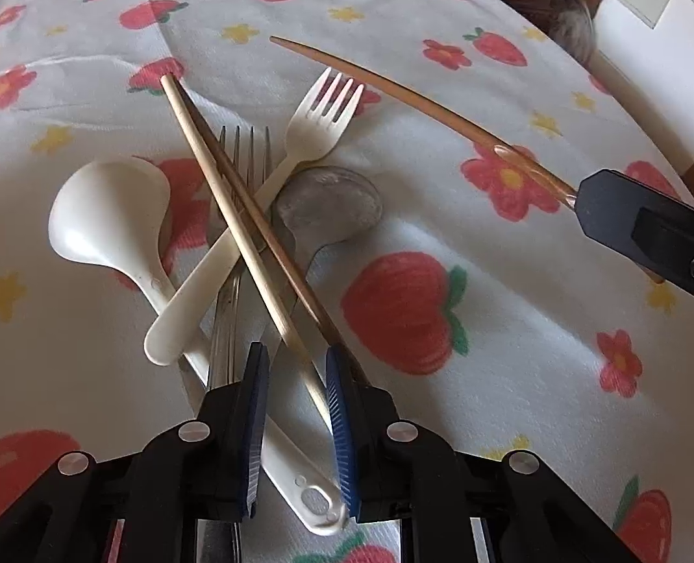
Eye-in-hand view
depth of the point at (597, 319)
about 0.163 m
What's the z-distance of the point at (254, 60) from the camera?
about 0.203 m
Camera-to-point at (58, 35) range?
about 0.202 m
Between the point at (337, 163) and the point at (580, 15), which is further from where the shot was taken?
the point at (580, 15)
